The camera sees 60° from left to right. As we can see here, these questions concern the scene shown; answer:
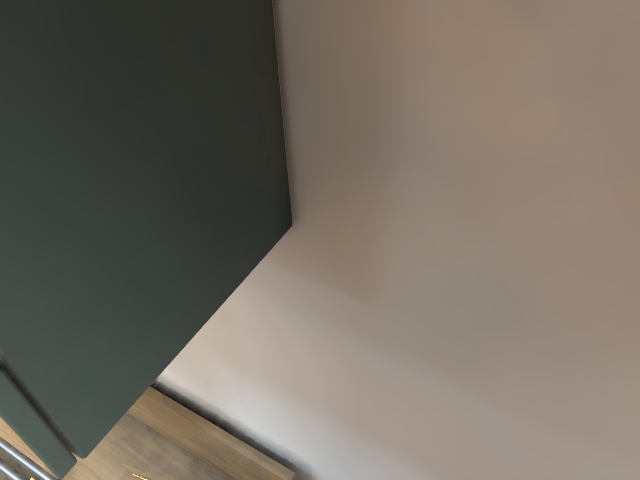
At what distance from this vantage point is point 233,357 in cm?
92.9

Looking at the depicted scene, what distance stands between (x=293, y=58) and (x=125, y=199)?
0.19m

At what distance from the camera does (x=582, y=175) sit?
39.0 cm

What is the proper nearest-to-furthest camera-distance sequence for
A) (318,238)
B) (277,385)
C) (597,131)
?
(597,131), (318,238), (277,385)

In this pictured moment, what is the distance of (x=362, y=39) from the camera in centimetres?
41.3

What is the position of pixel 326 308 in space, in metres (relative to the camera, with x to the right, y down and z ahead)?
(0.008, 0.085, 0.679)

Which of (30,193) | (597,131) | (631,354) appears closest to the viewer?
(30,193)

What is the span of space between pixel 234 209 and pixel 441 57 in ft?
0.70

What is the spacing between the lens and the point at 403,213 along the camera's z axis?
1.661ft

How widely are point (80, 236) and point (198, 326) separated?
18.3 centimetres

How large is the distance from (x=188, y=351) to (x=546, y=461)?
63.7 centimetres

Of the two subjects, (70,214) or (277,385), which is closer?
(70,214)

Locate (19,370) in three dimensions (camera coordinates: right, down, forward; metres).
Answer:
(-0.183, 0.080, 0.335)

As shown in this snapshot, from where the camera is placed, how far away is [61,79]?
0.29 meters

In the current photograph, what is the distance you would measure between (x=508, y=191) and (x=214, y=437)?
0.88m

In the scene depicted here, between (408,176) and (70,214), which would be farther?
(408,176)

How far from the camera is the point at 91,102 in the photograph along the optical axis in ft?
1.03

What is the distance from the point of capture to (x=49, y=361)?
35.4cm

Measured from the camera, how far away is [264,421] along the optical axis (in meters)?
1.05

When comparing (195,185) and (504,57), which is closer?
(504,57)

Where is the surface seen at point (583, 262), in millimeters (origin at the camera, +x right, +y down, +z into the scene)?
(210, 18, 437)

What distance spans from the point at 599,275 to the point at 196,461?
3.581ft

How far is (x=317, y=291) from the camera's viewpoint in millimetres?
665
